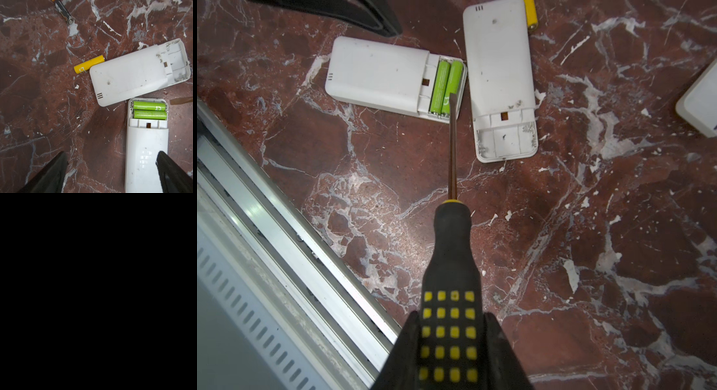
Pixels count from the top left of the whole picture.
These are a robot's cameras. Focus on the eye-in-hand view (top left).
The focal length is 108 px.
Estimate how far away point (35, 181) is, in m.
0.063
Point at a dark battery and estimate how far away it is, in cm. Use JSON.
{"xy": [64, 11], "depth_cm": 14.6}
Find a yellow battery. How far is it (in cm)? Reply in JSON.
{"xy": [89, 64], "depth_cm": 15.0}
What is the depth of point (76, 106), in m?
0.160
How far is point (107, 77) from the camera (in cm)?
14.1
